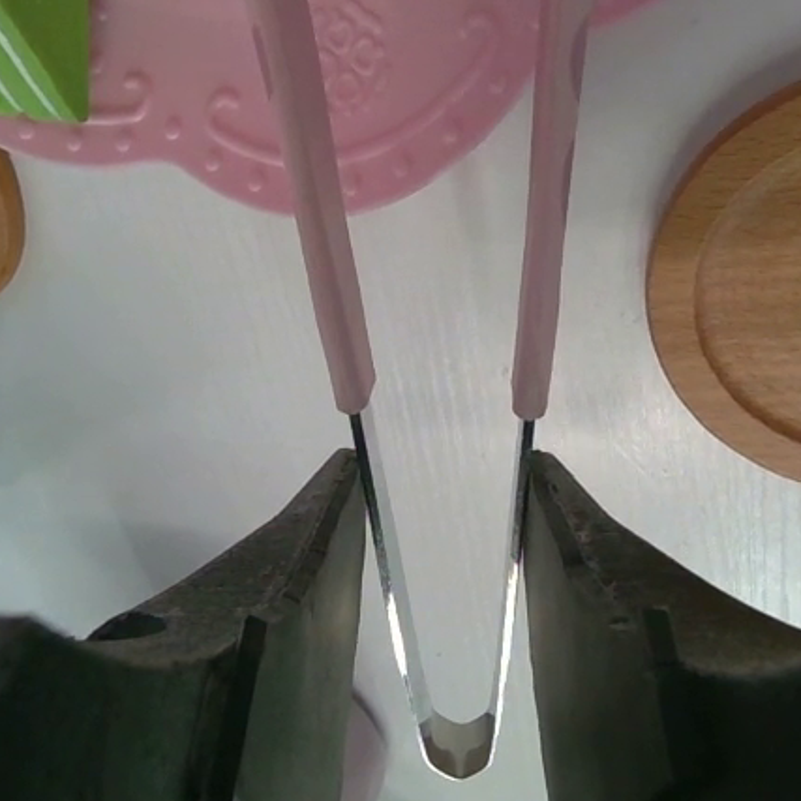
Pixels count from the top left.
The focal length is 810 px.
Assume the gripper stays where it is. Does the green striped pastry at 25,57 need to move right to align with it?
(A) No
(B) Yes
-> B
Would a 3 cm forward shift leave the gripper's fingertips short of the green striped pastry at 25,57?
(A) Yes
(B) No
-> A
